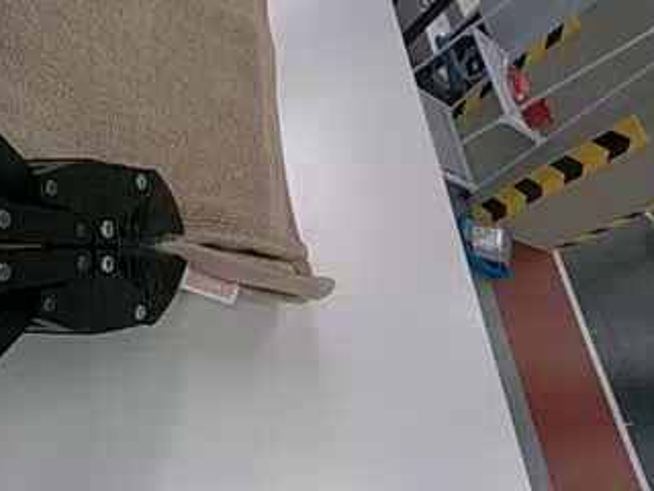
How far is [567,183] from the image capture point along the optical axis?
193.4cm

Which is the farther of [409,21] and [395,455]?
[409,21]

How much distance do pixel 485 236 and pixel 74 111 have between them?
1964mm

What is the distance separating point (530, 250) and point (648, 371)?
1393mm

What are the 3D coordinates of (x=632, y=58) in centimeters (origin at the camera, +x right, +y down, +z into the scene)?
(124.5, -76.3, 176.9)

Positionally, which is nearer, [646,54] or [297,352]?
[297,352]

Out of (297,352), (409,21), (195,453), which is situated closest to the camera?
(195,453)

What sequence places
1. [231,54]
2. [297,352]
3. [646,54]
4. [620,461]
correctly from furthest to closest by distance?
[620,461]
[646,54]
[231,54]
[297,352]

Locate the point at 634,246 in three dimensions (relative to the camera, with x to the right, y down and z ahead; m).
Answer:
(3.028, 0.010, 4.287)

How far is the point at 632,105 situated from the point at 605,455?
1647 millimetres

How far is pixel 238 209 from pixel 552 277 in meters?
2.77

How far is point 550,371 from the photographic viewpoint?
2148 mm

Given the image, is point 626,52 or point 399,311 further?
point 626,52

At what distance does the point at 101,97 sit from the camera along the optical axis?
0.24 metres

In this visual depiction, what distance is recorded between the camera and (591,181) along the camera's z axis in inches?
78.38

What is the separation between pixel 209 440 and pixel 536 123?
196.8 cm

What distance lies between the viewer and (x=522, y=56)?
2.19m

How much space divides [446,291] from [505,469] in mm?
132

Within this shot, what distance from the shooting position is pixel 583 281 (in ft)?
9.65

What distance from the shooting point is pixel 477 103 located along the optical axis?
2.35m

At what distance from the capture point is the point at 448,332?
335 millimetres

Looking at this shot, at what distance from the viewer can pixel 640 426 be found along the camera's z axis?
8.299 ft

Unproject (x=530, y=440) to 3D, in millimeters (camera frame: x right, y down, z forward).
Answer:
(835, 802, 1799)
